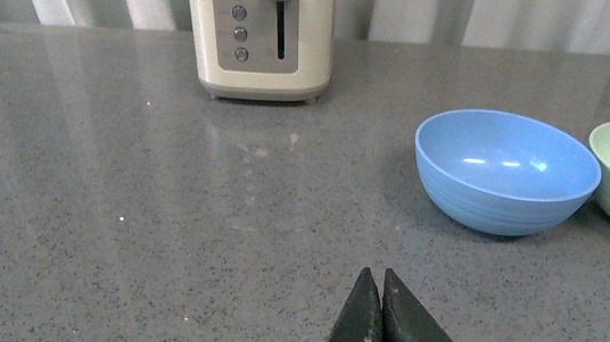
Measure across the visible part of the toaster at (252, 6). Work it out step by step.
Real size ≈ 14.5 cm
Edge pixels: (190, 6), (332, 6)
Apparent size = 332 − 190 = 142 px
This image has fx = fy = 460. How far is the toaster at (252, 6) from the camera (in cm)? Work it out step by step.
Distance from the camera = focal length × real size / apparent size = 460 × 14.5 / 142 = 47.0 cm
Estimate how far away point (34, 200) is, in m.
0.359
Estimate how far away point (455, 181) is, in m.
0.304
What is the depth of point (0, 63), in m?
0.617
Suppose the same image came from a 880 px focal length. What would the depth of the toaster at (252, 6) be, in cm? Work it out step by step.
Distance from the camera = focal length × real size / apparent size = 880 × 14.5 / 142 = 89.9 cm
